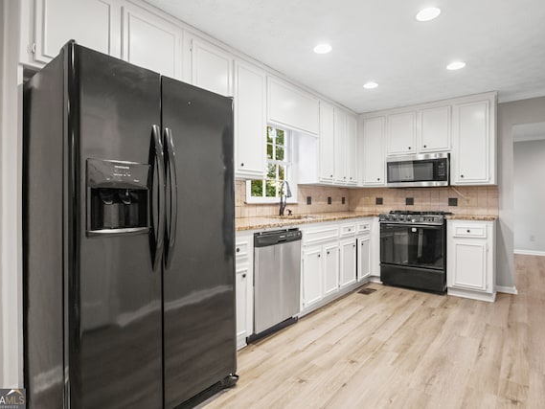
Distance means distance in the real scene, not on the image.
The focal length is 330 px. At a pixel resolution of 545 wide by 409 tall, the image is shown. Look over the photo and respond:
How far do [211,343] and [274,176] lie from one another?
243 centimetres

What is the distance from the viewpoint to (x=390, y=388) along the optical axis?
6.60 feet

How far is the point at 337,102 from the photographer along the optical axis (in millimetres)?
4297

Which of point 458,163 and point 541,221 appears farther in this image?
point 541,221

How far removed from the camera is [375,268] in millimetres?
4448

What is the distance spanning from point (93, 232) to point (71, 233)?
0.26ft

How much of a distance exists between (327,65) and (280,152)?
1205 millimetres

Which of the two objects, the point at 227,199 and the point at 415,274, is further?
the point at 415,274

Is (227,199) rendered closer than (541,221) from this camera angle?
Yes

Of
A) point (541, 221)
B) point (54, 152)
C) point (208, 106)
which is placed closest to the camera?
point (54, 152)

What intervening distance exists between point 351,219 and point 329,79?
1.62 m

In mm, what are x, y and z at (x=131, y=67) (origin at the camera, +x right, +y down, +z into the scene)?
(-644, -626, 1490)

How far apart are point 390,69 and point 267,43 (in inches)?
51.7

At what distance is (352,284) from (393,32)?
278 centimetres

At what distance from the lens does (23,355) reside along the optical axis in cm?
164

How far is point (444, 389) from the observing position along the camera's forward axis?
2.00m

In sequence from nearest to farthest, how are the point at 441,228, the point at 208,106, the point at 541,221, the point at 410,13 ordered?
1. the point at 208,106
2. the point at 410,13
3. the point at 441,228
4. the point at 541,221

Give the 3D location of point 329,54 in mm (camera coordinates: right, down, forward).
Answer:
(506, -1326, 2883)

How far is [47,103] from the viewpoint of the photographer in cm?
145

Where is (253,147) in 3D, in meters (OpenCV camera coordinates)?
(-0.17, -0.52, 2.93)

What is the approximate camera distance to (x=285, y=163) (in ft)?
13.4

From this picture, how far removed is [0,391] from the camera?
1645 mm

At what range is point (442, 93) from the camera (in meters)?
3.94
